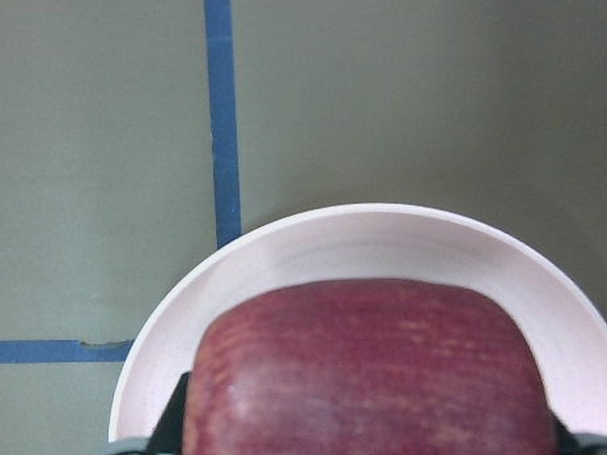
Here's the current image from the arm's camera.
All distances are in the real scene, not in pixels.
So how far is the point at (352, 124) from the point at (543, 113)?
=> Estimated: 71 mm.
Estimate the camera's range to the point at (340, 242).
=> Close to 224 mm.
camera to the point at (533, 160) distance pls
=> Its depth is about 233 mm.
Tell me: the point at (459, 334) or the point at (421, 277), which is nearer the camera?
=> The point at (459, 334) sits closer.
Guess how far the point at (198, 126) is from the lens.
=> About 236 mm.
